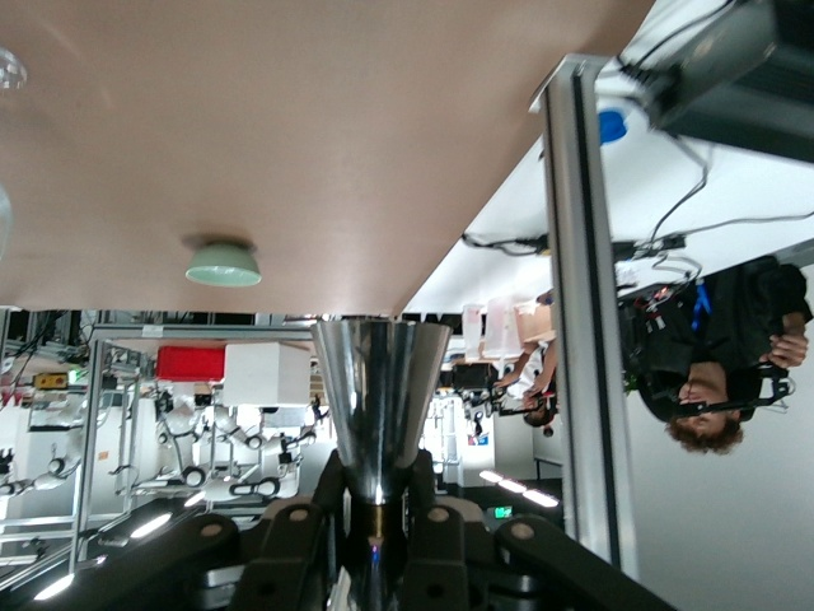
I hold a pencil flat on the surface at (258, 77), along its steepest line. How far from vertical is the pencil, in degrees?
90 deg

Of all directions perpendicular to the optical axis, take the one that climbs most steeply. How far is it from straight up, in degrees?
11 deg

